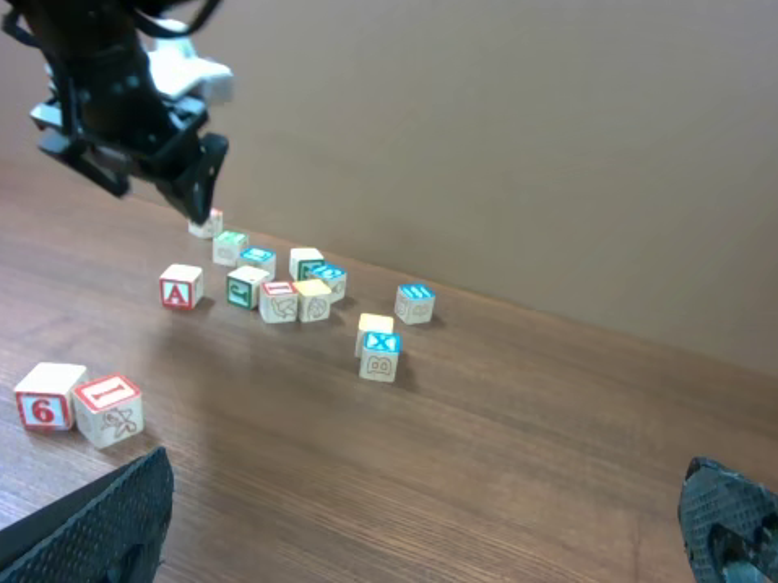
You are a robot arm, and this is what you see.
The forward offset of the white digit cube at (x=416, y=297) from the gripper's fingertips along the gripper's axis is 417 mm.
The lateral shift required before the jaws line up with the white digit cube at (x=416, y=297) is 14 mm left.
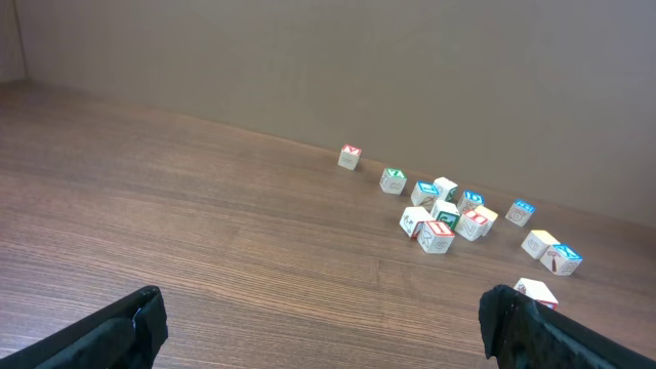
The forward offset of the white digit cube at (x=393, y=179) from the gripper's fingertips along the gripper's axis is 410 mm.
The lateral shift required before the jaws line up with the white digit cube at (x=393, y=179) is 100 mm right.
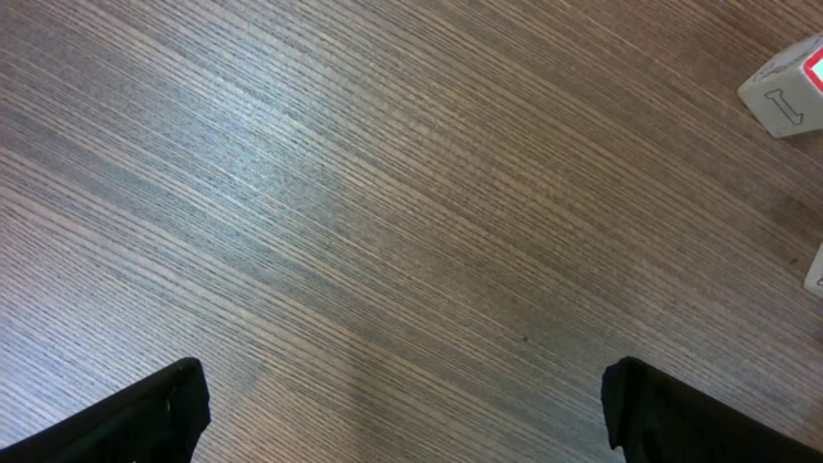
The forward offset of the white cube at (x=781, y=91) from the gripper's fingertips along the gripper's axis is 113 mm.
The lateral shift required before the jaws line up with the white cube at (x=781, y=91) is 157 mm right.
